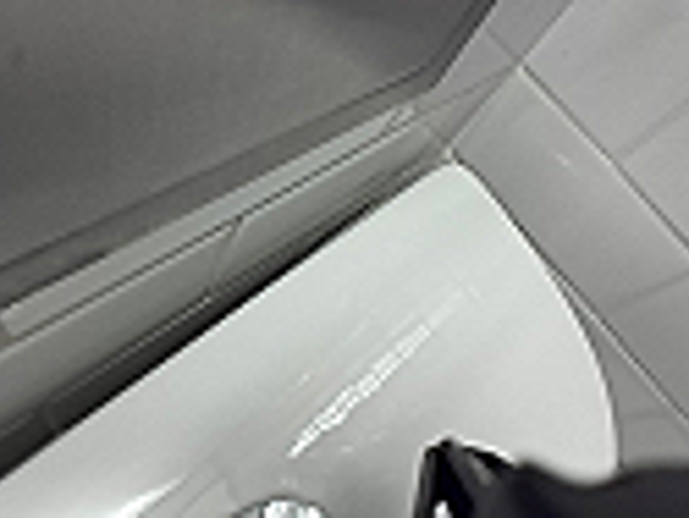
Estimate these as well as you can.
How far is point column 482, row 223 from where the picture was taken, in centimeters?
30.3 cm, roughly.

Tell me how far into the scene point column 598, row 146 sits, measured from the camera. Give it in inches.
It's 12.0 in away.

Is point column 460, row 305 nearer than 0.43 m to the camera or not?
Yes

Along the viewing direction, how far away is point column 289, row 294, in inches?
Looks like 9.4 in.

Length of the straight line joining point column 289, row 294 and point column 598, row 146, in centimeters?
About 21.5 cm, straight-line.

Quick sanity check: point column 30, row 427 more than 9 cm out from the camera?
Yes

